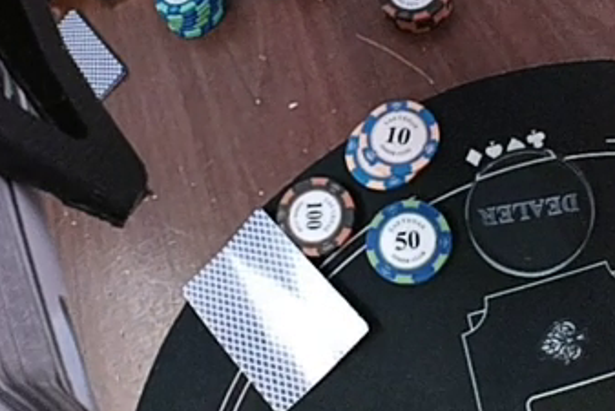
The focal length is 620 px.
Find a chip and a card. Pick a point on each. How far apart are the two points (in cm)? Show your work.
Chip: at (409, 234), depth ≈ 28.5 cm
Card: at (267, 304), depth ≈ 29.4 cm
Difference in the image plane ≈ 7.6 cm
Depth difference = 29.4 - 28.5 = 0.9 cm
Total distance = √(difference in the image plane² + depth difference²) = √(7.6² + 0.9²) = 7.7 cm
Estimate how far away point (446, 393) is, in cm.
25.8
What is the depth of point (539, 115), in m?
0.296
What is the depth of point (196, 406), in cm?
28.6
